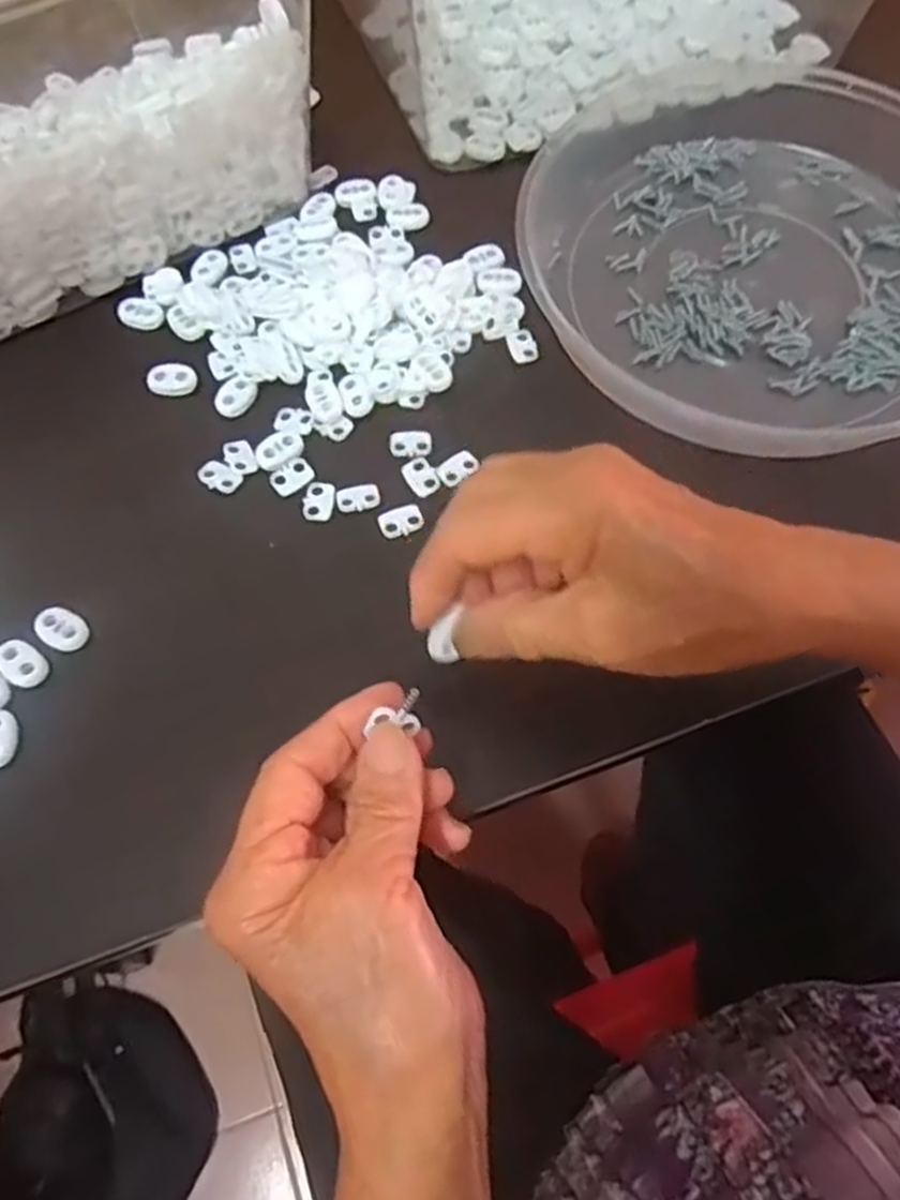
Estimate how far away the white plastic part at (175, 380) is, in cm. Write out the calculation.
Opposite edges: (145, 380), (199, 380)
Physical span ≈ 2.5 cm
Span in the image = 199 - 145 = 54 px
Focal length ≈ 840 px
Distance = focal length · physical span / span in the image = 840 · 2.5 / 54 = 38.9 cm
